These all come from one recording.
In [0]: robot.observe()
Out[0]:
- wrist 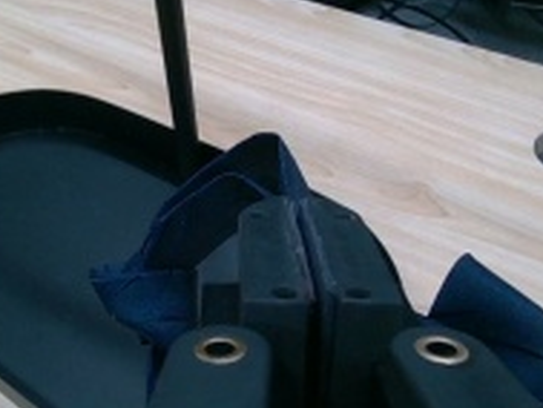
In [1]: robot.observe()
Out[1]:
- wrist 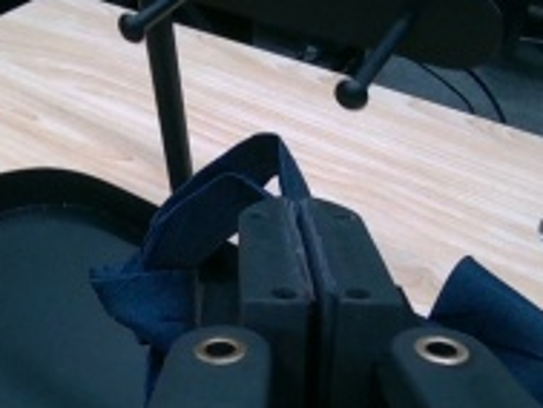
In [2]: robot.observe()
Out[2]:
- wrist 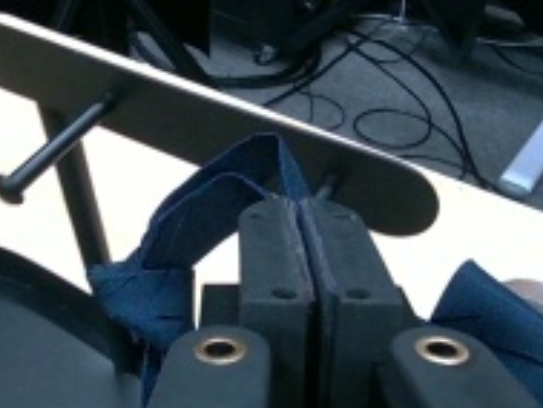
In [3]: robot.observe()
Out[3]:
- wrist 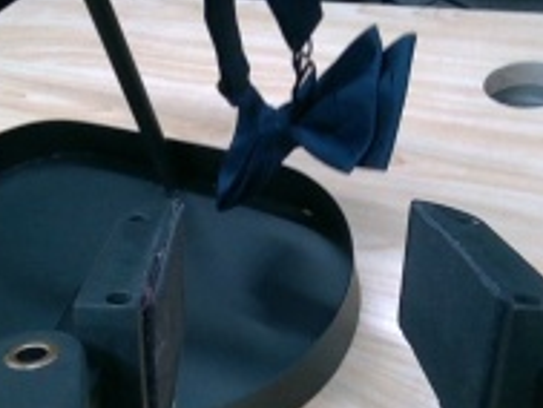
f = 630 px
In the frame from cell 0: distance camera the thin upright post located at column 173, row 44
Around 10.8 inches.
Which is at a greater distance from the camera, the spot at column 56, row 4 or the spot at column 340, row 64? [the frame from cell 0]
The spot at column 56, row 4 is more distant.
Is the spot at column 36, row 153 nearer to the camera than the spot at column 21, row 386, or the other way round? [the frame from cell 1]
Going with the spot at column 21, row 386.
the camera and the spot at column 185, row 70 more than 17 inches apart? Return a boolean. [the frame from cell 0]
false
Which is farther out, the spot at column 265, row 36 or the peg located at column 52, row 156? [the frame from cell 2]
The spot at column 265, row 36 is the more distant one.
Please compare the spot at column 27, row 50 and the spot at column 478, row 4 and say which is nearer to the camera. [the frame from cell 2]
Going with the spot at column 27, row 50.
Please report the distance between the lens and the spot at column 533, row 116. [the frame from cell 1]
Estimated at 61.0 inches.
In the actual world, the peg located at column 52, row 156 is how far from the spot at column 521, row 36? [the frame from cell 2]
It's about 73.9 inches.
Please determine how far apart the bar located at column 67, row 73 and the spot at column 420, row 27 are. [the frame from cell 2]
Looks like 72.2 inches.
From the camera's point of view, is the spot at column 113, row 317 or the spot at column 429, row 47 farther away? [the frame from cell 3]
My answer is the spot at column 429, row 47.
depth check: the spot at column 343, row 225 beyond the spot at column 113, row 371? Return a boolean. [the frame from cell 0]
false
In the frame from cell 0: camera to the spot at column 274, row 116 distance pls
About 15.8 inches from the camera.
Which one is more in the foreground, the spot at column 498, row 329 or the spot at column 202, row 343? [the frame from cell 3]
The spot at column 498, row 329, by the look of it.
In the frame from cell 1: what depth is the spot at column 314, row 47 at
Depth: 65.8 inches.
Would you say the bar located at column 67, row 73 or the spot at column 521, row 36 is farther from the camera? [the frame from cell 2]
The more distant is the spot at column 521, row 36.
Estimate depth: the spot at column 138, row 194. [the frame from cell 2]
The camera is 16.2 inches from the spot at column 138, row 194.
